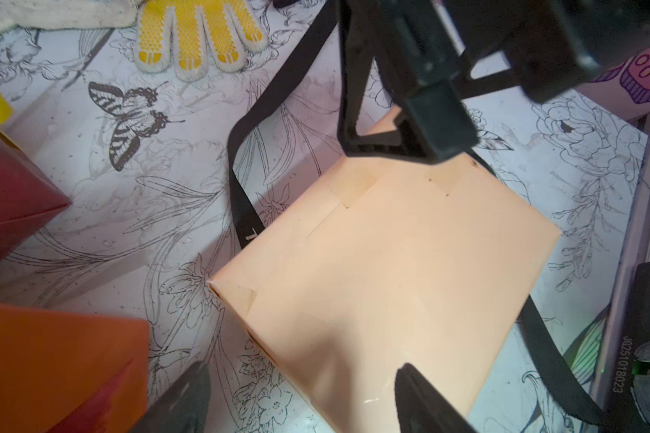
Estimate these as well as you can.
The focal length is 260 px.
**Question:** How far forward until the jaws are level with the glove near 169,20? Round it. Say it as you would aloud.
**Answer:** Twenty-five centimetres

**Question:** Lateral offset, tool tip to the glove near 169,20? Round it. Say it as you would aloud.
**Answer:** Thirteen centimetres left

